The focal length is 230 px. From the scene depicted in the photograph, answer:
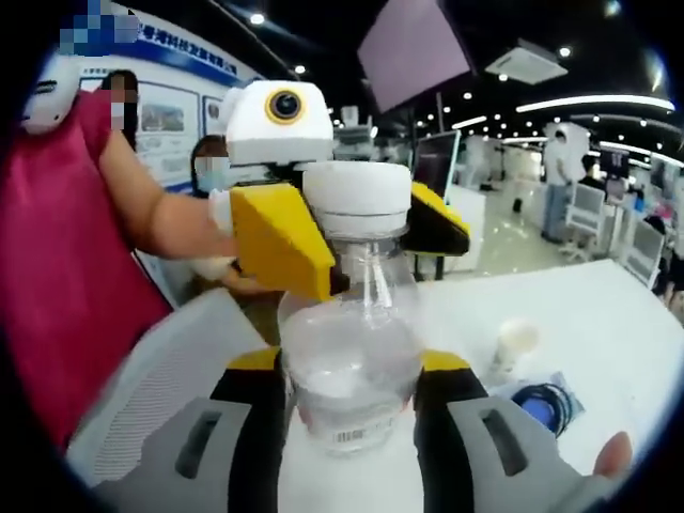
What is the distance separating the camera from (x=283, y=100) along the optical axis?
0.411ft

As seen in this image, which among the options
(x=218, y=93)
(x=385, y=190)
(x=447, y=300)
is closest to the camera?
(x=385, y=190)

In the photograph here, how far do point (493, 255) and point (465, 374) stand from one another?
9.030ft

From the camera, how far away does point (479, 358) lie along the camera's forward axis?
0.303 meters

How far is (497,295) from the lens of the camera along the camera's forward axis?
45.1cm

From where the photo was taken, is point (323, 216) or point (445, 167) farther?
point (445, 167)

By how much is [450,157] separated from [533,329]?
18.07 inches

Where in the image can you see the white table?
(599, 310)

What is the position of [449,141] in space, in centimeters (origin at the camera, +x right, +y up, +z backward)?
(27.9, 30.1, -52.3)

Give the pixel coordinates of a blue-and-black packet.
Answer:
(545, 406)

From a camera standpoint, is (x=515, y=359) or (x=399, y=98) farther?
(x=399, y=98)

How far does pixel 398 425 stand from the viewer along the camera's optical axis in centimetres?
22.5

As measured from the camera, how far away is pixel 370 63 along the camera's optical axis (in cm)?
67.4

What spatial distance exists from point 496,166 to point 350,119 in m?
3.335

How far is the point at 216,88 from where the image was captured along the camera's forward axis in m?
1.452

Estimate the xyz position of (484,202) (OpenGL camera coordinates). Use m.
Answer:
(1.204, 0.433, -1.697)

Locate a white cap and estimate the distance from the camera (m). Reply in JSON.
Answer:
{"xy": [356, 198], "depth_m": 0.065}

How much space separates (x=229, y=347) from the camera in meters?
0.236

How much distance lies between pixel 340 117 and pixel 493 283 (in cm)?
483.4

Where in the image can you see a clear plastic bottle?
(347, 373)

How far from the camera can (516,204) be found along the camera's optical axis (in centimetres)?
373.3
